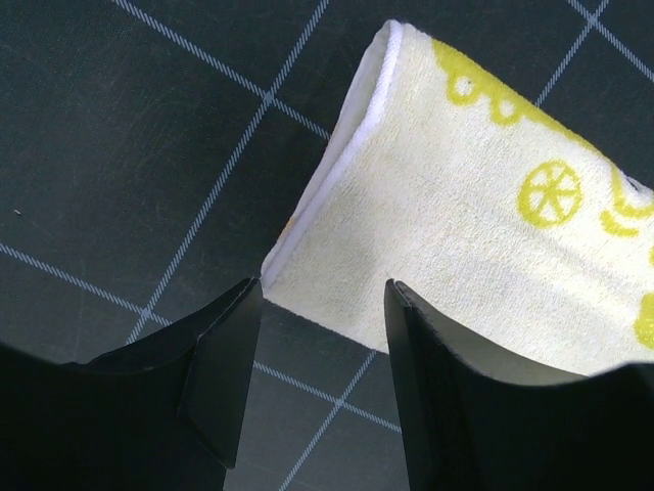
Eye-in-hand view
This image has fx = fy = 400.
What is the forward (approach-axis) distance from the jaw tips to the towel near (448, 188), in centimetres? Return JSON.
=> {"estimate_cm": 4.1}
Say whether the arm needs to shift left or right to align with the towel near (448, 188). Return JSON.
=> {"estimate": "right"}
